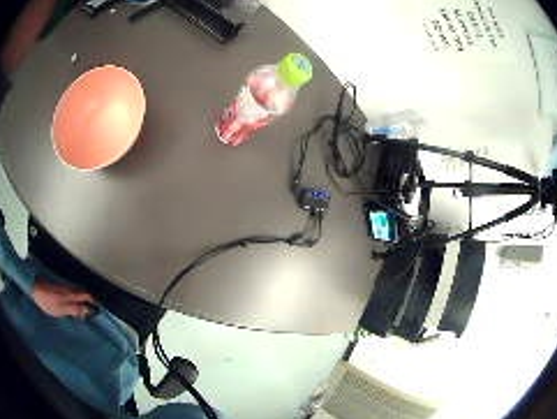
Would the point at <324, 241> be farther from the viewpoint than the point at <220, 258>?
Yes.

